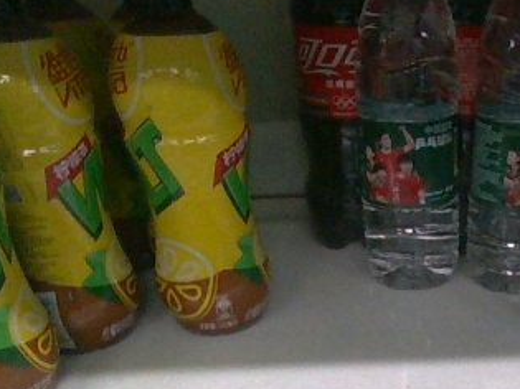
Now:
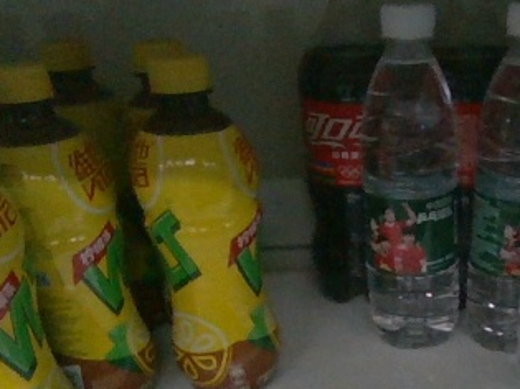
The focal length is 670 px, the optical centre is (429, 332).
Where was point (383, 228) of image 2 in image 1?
[380, 155]
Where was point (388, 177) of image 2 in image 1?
[385, 98]
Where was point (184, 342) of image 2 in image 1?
[166, 270]
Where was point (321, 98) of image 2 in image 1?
[314, 22]
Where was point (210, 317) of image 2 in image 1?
[194, 242]
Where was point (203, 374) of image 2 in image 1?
[188, 306]
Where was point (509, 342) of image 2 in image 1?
[512, 281]
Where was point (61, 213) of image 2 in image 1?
[33, 119]
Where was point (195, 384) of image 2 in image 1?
[179, 319]
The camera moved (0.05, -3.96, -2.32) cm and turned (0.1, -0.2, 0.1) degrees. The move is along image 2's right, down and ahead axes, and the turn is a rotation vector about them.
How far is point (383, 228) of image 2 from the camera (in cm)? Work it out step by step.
Match in image 1: (380, 155)
Lens distortion: small
Corrected for the turn = (380, 155) rotated by (-0.1, 0.2, -0.1) degrees = (382, 156)
Parallax in y = 156 - 228 = -72 px
Pixels from centre = 156 - 332 = -176 px
Depth = (focal length * move down - pixels from centre * move ahead) / parallax = (670 * (-3.96) - (-176) * (-2.32)) / (-72) = (-2653.2 - 408.32) / (-72) = -3061.52 / (-72) = 42.5 cm
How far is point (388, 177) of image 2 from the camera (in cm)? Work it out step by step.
Match in image 1: (385, 98)
Lens distortion: small
Corrected for the turn = (385, 98) rotated by (-0.1, 0.2, -0.1) degrees = (387, 99)
Parallax in y = 99 - 177 = -78 px
Pixels from centre = 99 - 332 = -233 px
Depth = (focal length * move down - pixels from centre * move ahead) / parallax = (670 * (-3.96) - (-233) * (-2.32)) / (-78) = (-2653.2 - 540.56) / (-78) = -3193.76 / (-78) = 40.9 cm
